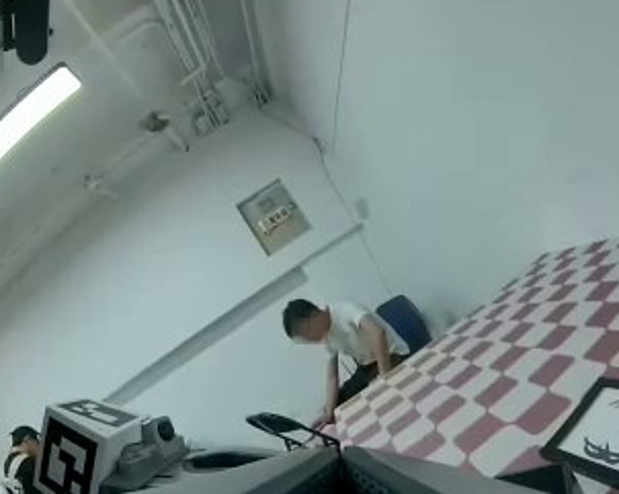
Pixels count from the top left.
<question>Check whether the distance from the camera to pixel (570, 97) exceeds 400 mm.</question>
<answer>yes</answer>
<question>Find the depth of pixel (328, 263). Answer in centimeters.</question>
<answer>Roughly 272.6 cm from the viewpoint.</answer>
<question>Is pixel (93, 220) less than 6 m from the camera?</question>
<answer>yes</answer>
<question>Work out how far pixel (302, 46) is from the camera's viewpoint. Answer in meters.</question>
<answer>I'd say 1.906 m.</answer>
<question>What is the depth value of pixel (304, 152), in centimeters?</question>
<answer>The depth is 291.3 cm.</answer>
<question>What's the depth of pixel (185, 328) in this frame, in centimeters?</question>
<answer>Around 260.6 cm.</answer>
